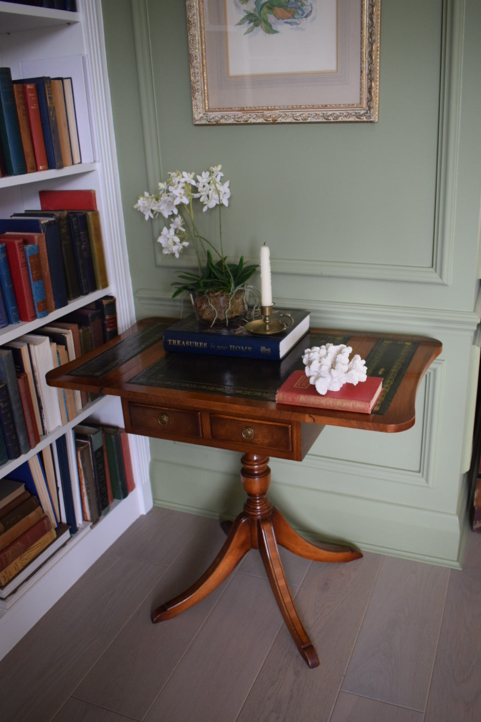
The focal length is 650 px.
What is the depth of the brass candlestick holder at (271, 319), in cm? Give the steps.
Edge pixels: (244, 325), (292, 325)
True size ≈ 13.2 cm
Size in pixels = 292 - 244 = 48 px
Depth = focal length × true size / size in pixels = 650 × 13.2 / 48 = 178.8 cm
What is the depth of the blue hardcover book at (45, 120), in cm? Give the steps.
Edge pixels: (33, 77), (62, 168)
True size ≈ 27.5 cm
Size in pixels = √((62 - 33)² + (168 - 77)²) = 96 px
Depth = focal length × true size / size in pixels = 650 × 27.5 / 96 = 186.2 cm
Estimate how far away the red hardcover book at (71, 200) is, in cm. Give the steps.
Edge pixels: (40, 200), (96, 200)
True size ≈ 18.8 cm
Size in pixels = 96 - 40 = 56 px
Depth = focal length × true size / size in pixels = 650 × 18.8 / 56 = 218.2 cm
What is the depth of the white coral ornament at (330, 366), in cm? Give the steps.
Edge pixels: (307, 375), (364, 359)
True size ≈ 13.7 cm
Size in pixels = √((364 - 307)² + (375 - 359)²) = 59 px
Depth = focal length × true size / size in pixels = 650 × 13.7 / 59 = 150.9 cm
